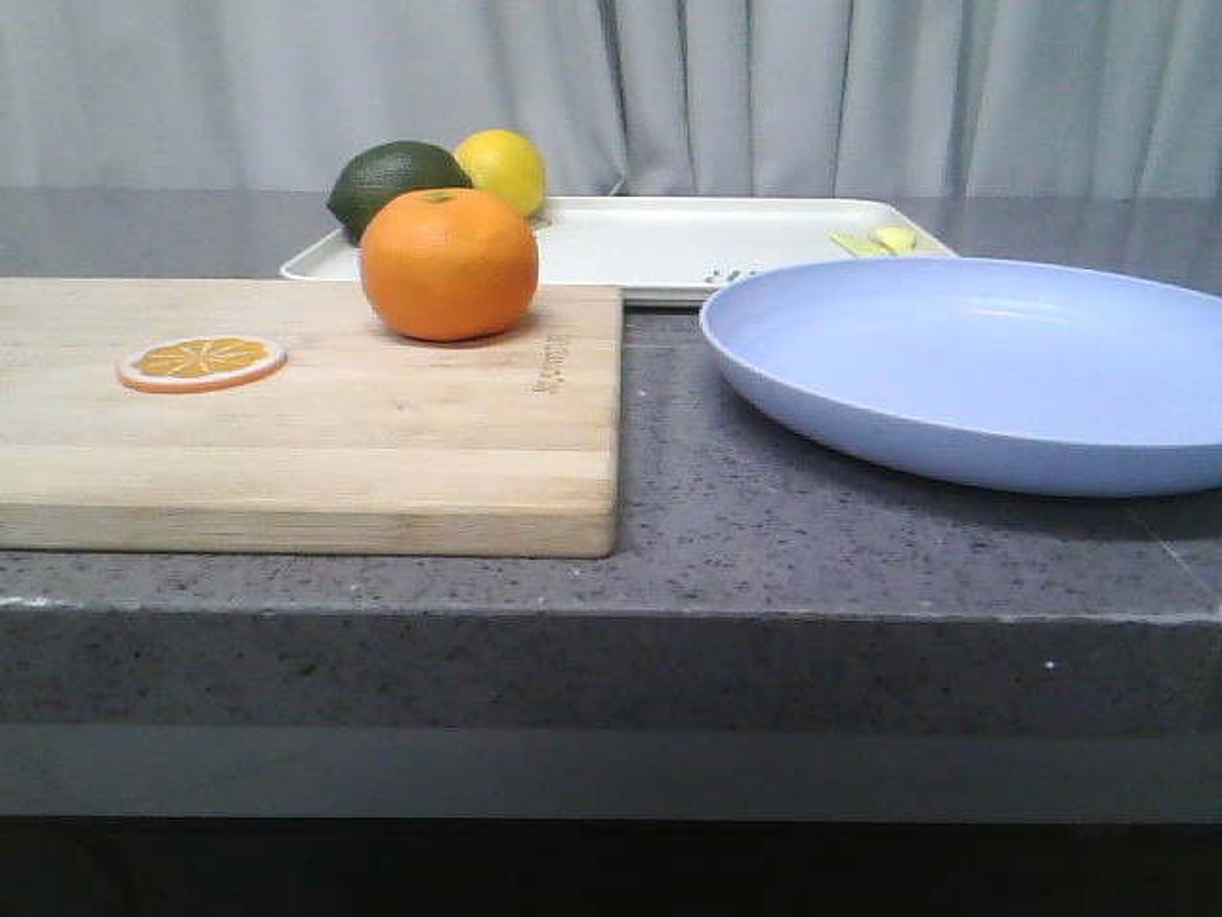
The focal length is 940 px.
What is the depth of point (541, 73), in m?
0.835
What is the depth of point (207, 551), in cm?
26.4
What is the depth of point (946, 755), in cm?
28.4
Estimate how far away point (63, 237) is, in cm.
85.3
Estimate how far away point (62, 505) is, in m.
0.260
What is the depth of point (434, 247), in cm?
36.2
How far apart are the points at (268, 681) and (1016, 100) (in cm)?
77.9
